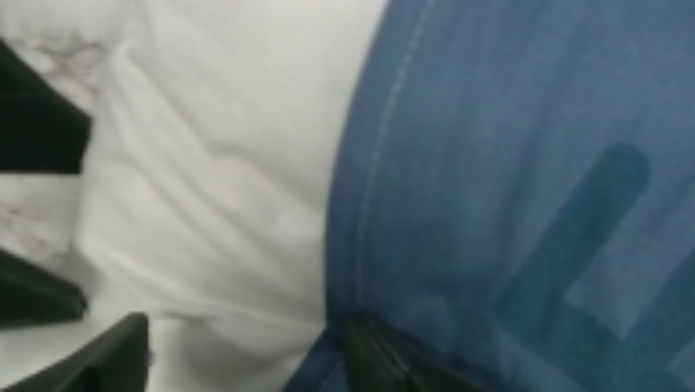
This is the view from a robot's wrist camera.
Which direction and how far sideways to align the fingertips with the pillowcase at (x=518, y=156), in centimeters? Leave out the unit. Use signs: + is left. -5.9
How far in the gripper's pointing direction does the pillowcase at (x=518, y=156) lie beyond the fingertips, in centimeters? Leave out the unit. 0.7
